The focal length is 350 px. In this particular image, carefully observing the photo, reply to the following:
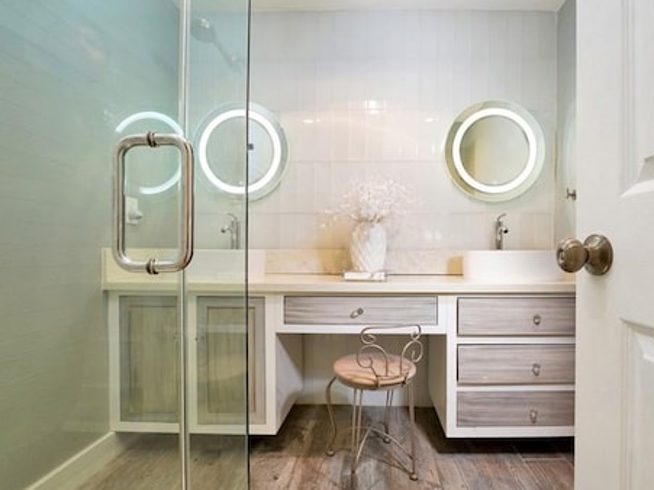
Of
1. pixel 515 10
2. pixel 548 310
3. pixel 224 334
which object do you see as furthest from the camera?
pixel 515 10

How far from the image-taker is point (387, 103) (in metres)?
2.03

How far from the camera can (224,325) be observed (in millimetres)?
1191

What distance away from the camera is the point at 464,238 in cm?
195

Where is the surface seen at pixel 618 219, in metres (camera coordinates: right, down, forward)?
(0.42, -0.04, 0.45)

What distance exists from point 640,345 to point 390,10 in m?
2.19

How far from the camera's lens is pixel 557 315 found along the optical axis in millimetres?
1404

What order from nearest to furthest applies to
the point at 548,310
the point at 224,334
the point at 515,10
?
the point at 224,334, the point at 548,310, the point at 515,10

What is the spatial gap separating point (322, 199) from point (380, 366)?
3.39ft

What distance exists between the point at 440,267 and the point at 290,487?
1.28 m

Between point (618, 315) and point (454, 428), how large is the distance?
1.23m

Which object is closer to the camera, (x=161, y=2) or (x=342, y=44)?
(x=161, y=2)

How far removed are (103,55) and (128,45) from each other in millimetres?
95

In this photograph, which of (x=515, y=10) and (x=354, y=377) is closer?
(x=354, y=377)

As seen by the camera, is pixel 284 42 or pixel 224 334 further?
pixel 284 42

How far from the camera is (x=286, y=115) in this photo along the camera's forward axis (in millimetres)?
2104

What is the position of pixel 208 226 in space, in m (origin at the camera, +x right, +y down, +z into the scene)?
(-0.37, -0.06, 1.21)

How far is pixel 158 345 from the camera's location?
132 centimetres

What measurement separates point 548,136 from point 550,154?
0.33 ft

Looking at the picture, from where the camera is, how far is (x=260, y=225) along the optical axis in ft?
6.96

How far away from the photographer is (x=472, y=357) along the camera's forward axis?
144 cm

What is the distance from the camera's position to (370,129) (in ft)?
6.69

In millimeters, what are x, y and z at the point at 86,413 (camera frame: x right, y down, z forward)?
(-871, 630, 1406)
